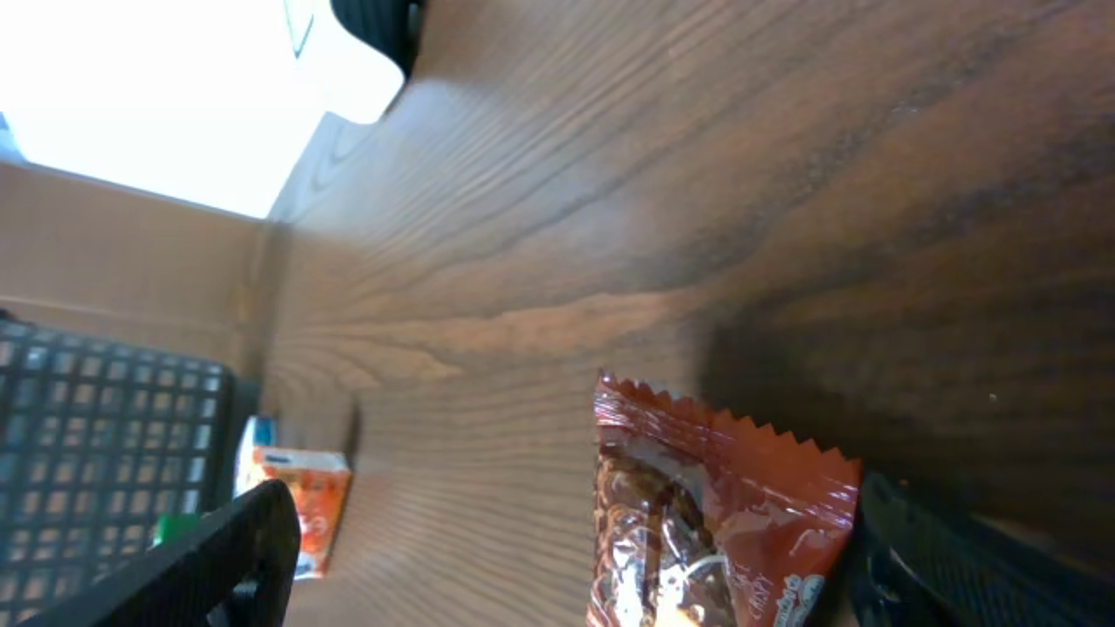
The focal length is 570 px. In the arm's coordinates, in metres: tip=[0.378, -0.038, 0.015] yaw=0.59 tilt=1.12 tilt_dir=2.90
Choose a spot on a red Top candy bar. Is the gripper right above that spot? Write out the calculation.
Red Top candy bar: pixel (723, 521)
Spot straight below the gripper: (618, 516)
Error right in the picture ~ 0.016 m
Error up in the picture ~ -0.001 m
Picture right, in the arm's axes = (cos(yaw), sin(yaw)) = (cos(0.59), sin(0.59)) = (0.831, 0.556)
Picture up, in the arm's axes = (-sin(yaw), cos(yaw)) = (-0.556, 0.831)
Move = error right * picture right + error up * picture up = 0.016 * (0.831, 0.556) + (-0.001) * (-0.556, 0.831) = (0.014, 0.008) m
Goal = tip + move = (0.378, -0.038) + (0.014, 0.008) = (0.392, -0.030) m
Distance to move = sqrt(0.014**2 + 0.008**2) = 0.016 m
Lined up (within 0.02 m)? 0.016 < 0.02, so yes
